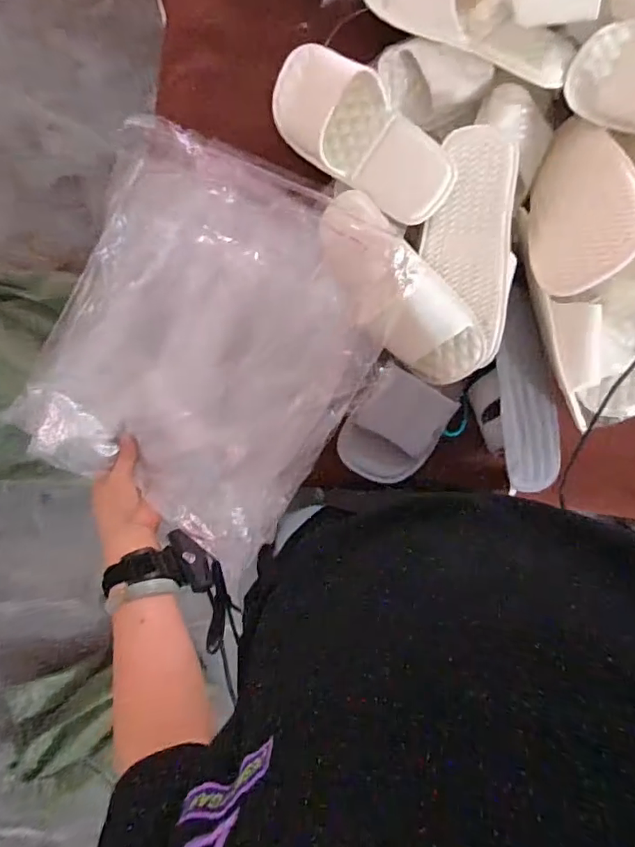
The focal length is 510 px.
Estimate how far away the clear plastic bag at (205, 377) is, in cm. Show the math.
Edge pixels: (264, 163), (82, 475)
Actual span parallel to the image plane ≈ 38.5 cm
Span in the image = √((264 − 82)² + (475 − 163)²) = 361 px
Distance = focal length × actual span ÷ span in the image = 510 × 38.5 ÷ 361 = 54.4 cm
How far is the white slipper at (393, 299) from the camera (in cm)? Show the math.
Edge pixels: (325, 212), (472, 373)
Actual span parallel to the image plane ≈ 24.1 cm
Span in the image = √((472 − 325)² + (373 − 212)²) = 218 px
Distance = focal length × actual span ÷ span in the image = 510 × 24.1 ÷ 218 = 56.4 cm
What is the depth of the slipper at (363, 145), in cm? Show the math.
Edge pixels: (279, 73), (451, 191)
Actual span parallel to the image plane ≈ 23.5 cm
Span in the image = √((451 − 279)² + (191 − 73)²) = 209 px
Distance = focal length × actual span ÷ span in the image = 510 × 23.5 ÷ 209 = 57.3 cm
